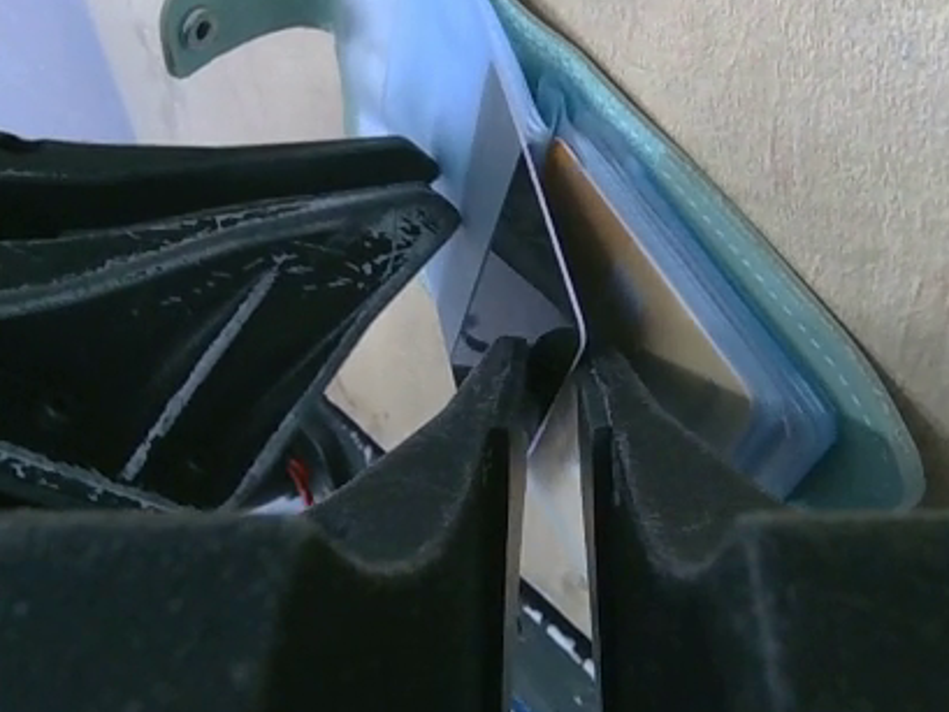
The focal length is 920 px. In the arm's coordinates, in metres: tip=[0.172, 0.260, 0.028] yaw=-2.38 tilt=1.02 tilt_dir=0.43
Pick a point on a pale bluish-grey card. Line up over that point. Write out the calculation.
Pale bluish-grey card: pixel (504, 219)
Where the gripper would land: (641, 316)
Error right in the picture ≈ -0.025 m
Error up in the picture ≈ 0.011 m
Picture right, in the arm's axes = (cos(yaw), sin(yaw)) = (cos(-2.38), sin(-2.38)) = (-0.724, -0.690)
Picture up, in the arm's axes = (-sin(yaw), cos(yaw)) = (0.690, -0.724)
Move = error right × picture right + error up × picture up = -0.025 × (-0.724, -0.690) + 0.011 × (0.690, -0.724) = (0.026, 0.009) m
Goal = tip + move = (0.172, 0.260) + (0.026, 0.009) = (0.198, 0.269) m
Length of the move = √(0.026² + 0.009²) = 0.028 m
Lined up before the move (within 0.02 m)? 0.028 ≥ 0.02, so no
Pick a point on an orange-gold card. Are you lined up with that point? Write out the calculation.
Orange-gold card: pixel (643, 298)
Where the gripper would land: (641, 316)
Error right in the picture ≈ 0.014 m
Error up in the picture ≈ 0.017 m
Picture right, in the arm's axes = (cos(yaw), sin(yaw)) = (cos(-2.38), sin(-2.38)) = (-0.724, -0.690)
Picture up, in the arm's axes = (-sin(yaw), cos(yaw)) = (0.690, -0.724)
Move = error right × picture right + error up × picture up = 0.014 × (-0.724, -0.690) + 0.017 × (0.690, -0.724) = (0.002, -0.022) m
Goal = tip + move = (0.172, 0.260) + (0.002, -0.022) = (0.174, 0.238) m
Length of the move = √(0.002² + (-0.022)²) = 0.022 m
Lined up (within 0.02 m)? 0.022 ≥ 0.02, so no
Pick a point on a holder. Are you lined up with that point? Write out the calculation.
Holder: pixel (831, 381)
Where the gripper would land: (641, 316)
Error right in the picture ≈ 0.043 m
Error up in the picture ≈ 0.020 m, after correcting for the viewing angle (in raw pixels, the point is below the landing spot)
Picture right, in the arm's axes = (cos(yaw), sin(yaw)) = (cos(-2.38), sin(-2.38)) = (-0.724, -0.690)
Picture up, in the arm's axes = (-sin(yaw), cos(yaw)) = (0.690, -0.724)
Move = error right × picture right + error up × picture up = 0.043 × (-0.724, -0.690) + 0.020 × (0.690, -0.724) = (-0.017, -0.044) m
Goal = tip + move = (0.172, 0.260) + (-0.017, -0.044) = (0.155, 0.216) m
Length of the move = √((-0.017)² + (-0.044)²) = 0.047 m
Lined up (within 0.02 m)? 0.047 ≥ 0.02, so no
